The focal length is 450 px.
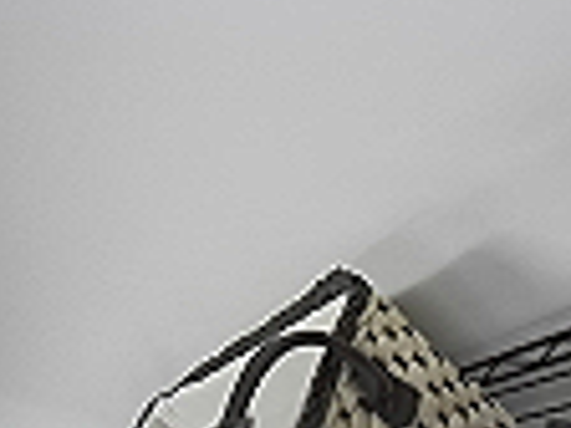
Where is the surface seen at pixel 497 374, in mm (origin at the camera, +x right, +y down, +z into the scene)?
(213, 162, 427)

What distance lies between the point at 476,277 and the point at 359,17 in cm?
24.4

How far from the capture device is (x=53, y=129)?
545 mm

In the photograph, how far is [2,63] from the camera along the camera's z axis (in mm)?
526

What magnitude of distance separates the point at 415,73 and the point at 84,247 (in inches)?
20.13

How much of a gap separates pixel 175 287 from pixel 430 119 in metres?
0.405

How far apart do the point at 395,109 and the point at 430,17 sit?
0.071 metres

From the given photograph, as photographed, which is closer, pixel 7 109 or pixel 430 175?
pixel 430 175

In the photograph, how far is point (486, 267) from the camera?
0.380 m

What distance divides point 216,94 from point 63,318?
0.550m

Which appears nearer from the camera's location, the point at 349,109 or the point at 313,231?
the point at 349,109

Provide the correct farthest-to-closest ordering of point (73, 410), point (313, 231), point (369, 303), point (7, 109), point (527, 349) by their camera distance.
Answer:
point (73, 410) → point (7, 109) → point (313, 231) → point (527, 349) → point (369, 303)

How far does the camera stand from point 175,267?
0.579 m

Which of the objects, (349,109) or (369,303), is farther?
(349,109)

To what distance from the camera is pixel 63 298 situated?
74.0 cm

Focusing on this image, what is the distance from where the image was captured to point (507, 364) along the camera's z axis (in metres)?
0.414

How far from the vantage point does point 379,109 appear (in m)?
0.354

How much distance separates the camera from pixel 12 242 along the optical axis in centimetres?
71.6

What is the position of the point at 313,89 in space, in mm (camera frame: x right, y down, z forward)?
(24, -103, 370)

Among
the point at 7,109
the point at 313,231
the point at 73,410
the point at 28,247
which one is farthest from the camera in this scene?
the point at 73,410

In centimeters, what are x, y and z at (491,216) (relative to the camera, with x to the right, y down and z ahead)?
(17.1, 0.2, 35.4)

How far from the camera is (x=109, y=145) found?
517 mm

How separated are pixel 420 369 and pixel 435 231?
5.86 inches
